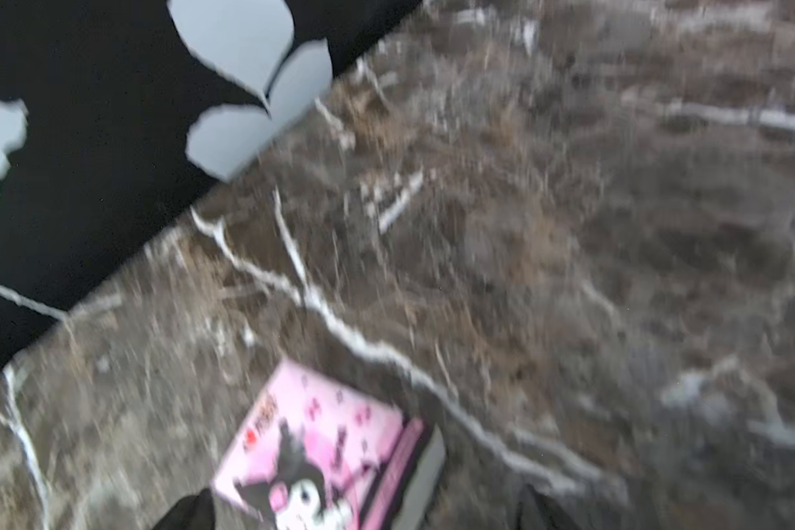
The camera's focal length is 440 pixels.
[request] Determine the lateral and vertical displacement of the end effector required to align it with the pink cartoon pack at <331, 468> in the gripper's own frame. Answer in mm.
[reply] 10 mm to the left, then 43 mm down
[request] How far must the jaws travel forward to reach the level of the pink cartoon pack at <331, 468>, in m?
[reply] 0.045 m
